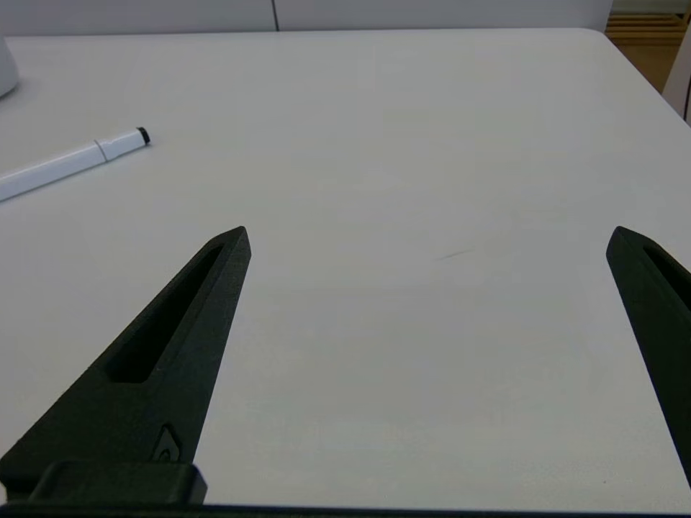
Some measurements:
Input: What's the distance from my viewpoint to the marker @ 34,176 in centimeters? Roughly is fine.
Output: 39
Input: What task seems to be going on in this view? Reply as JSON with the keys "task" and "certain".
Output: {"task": "unclear; possibly reaching for the pen-like object on the white table", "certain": false}
Input: I need to know which is nearer the camera, point 389,471 or point 393,59.
Output: point 389,471
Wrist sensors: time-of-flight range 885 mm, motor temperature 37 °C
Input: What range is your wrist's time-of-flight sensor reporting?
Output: The time-of-flight sensor is reporting 885 mm.
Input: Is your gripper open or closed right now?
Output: It is open.
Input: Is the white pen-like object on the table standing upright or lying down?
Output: It is lying down on the table.
Input: Quick one: point 417,351 nearer the lens than point 141,285?
Output: yes
